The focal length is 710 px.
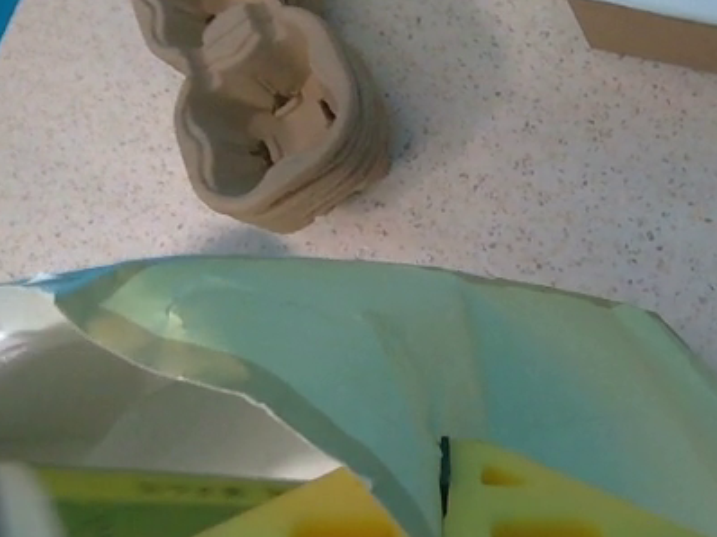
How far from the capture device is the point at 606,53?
368mm

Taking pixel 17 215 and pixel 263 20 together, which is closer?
pixel 263 20

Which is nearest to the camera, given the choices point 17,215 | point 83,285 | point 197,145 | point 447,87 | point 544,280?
point 83,285

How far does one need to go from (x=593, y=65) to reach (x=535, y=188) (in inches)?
2.97

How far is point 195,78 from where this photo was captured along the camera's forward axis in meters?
0.406

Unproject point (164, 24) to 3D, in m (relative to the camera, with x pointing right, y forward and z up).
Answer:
(-0.116, 0.429, 0.148)

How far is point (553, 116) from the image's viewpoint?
378 mm

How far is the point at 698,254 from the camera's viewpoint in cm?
32.6

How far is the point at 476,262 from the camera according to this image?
386 millimetres

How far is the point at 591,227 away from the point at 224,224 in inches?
9.74

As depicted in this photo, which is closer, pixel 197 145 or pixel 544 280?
pixel 544 280

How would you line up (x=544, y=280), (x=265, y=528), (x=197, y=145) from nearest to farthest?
1. (x=265, y=528)
2. (x=544, y=280)
3. (x=197, y=145)

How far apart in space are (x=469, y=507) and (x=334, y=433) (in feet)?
0.052

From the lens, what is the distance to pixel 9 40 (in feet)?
2.182

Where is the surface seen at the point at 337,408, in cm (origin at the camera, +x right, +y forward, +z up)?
(-0.2, 8.0, -1.5)

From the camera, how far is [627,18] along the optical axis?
1.052 feet

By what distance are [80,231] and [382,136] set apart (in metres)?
0.290

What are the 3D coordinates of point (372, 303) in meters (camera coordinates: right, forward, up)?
(0.002, 0.104, -0.005)

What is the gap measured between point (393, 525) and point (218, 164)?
1.101ft

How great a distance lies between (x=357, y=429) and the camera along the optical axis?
7.8 cm

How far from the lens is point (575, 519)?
0.071 m

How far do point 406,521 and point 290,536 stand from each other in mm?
11
